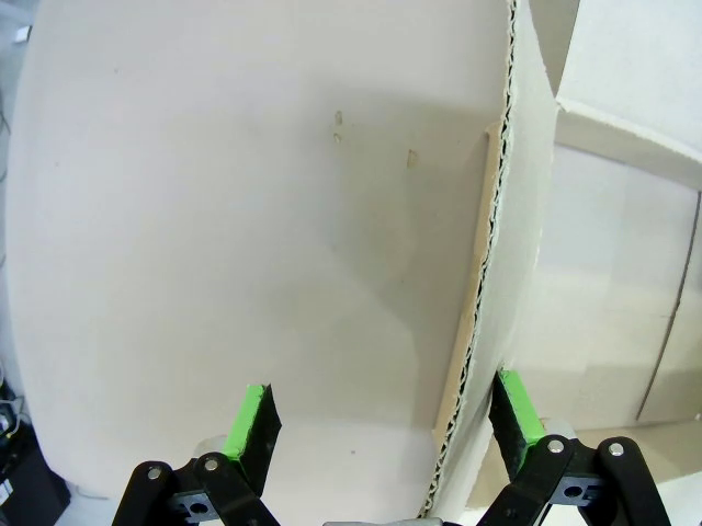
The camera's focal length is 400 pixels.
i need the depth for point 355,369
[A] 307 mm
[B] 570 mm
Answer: [A] 307 mm
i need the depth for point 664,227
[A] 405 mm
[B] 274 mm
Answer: [B] 274 mm
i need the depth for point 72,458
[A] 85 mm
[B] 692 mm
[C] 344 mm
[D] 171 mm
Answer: [C] 344 mm
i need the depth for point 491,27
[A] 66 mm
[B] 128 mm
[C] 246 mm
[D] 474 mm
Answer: [C] 246 mm
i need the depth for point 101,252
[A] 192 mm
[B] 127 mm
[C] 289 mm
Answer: [C] 289 mm
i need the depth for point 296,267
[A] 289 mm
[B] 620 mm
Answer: [A] 289 mm
